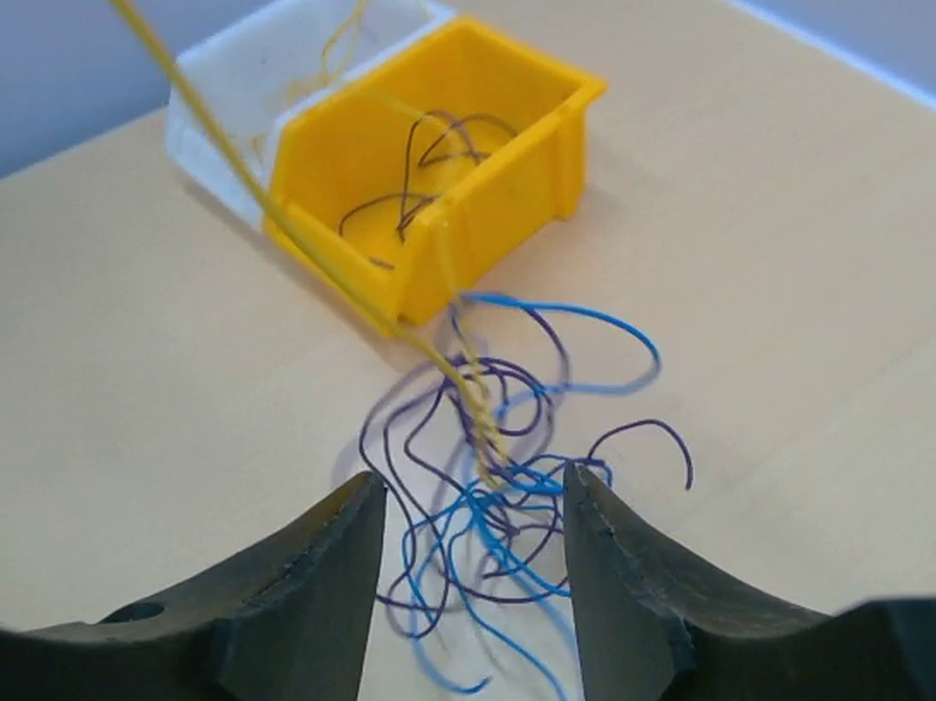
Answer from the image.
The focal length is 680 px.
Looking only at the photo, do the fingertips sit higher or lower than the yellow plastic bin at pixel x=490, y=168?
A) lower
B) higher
A
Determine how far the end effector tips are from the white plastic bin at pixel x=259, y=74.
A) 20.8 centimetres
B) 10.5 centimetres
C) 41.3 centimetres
C
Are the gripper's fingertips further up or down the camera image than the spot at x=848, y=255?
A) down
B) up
A
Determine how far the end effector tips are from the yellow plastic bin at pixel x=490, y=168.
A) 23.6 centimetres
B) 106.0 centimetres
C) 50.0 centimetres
A
